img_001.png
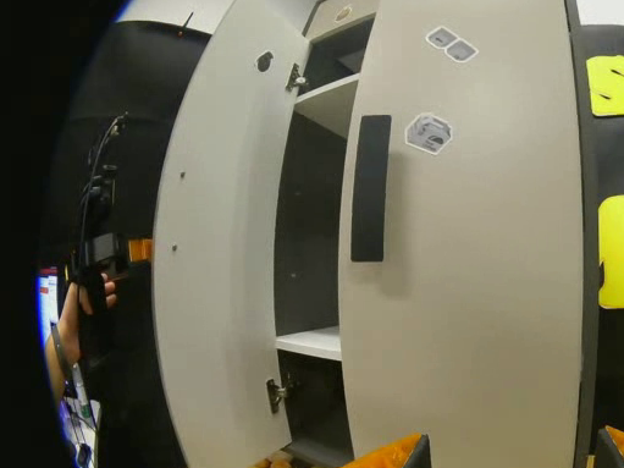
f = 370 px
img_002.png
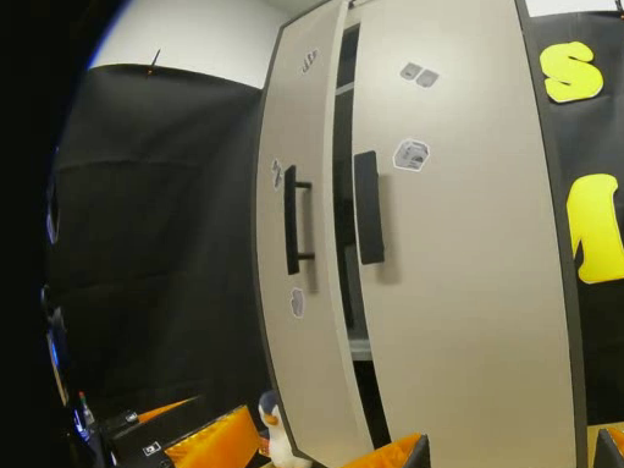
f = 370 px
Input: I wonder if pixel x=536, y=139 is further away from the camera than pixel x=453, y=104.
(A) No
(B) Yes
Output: (A) No
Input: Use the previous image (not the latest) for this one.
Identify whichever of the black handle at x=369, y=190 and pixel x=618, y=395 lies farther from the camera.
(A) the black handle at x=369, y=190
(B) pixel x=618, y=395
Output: (B) pixel x=618, y=395
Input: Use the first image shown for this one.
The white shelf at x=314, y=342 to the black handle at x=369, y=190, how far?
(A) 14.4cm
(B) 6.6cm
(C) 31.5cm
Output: (C) 31.5cm
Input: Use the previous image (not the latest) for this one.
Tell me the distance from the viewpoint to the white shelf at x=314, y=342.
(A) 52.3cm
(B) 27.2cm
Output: (A) 52.3cm
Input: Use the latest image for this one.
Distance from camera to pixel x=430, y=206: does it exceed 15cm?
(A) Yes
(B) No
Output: (A) Yes
